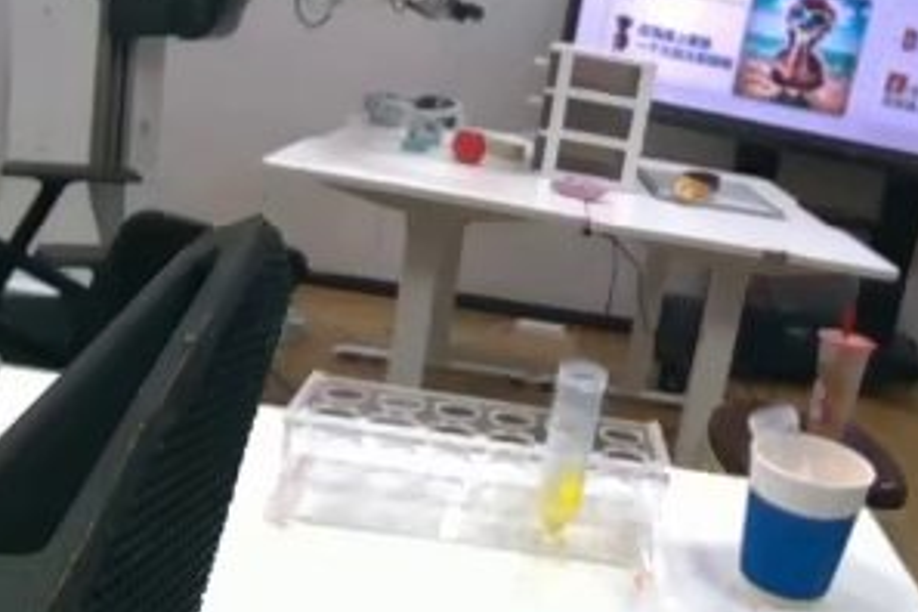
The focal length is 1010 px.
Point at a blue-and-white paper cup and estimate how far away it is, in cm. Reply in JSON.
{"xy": [811, 477], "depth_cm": 65.7}
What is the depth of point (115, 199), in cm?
223.9
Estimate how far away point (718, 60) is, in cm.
314.0
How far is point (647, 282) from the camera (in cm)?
293.8
